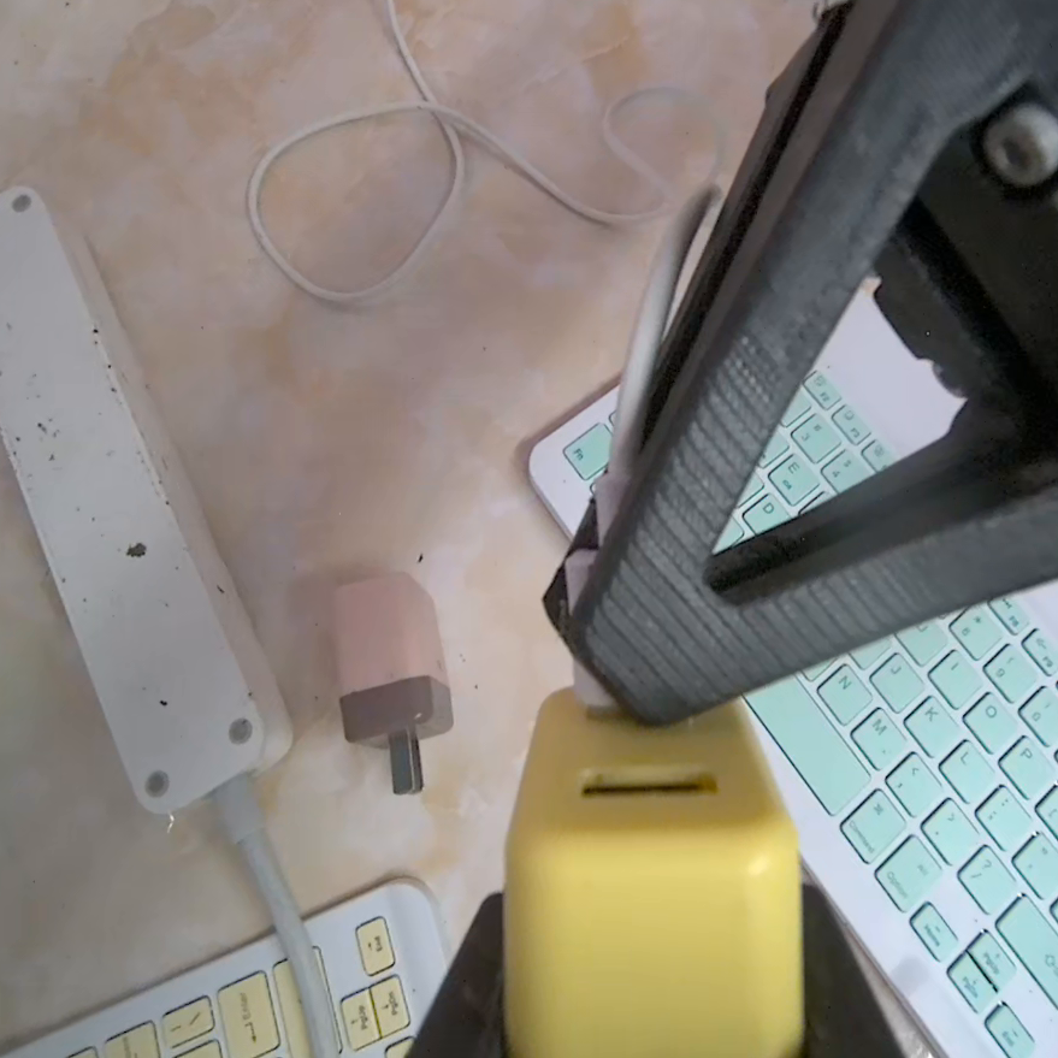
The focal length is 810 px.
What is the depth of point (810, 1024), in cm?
7.0
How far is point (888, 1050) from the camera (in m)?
0.06
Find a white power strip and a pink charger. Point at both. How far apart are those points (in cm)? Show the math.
White power strip: pixel (105, 492), depth ~ 27.0 cm
Pink charger: pixel (382, 667), depth ~ 24.2 cm
Offset across the image ~ 11.2 cm
Depth offset = 27.0 - 24.2 = 2.8 cm
Total distance = sqrt(offset across the image**2 + depth offset**2) = sqrt(11.2**2 + 2.8**2) = 11.5 cm
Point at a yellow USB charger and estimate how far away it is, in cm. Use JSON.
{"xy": [652, 1040], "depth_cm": 6.4}
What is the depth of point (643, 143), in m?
0.35
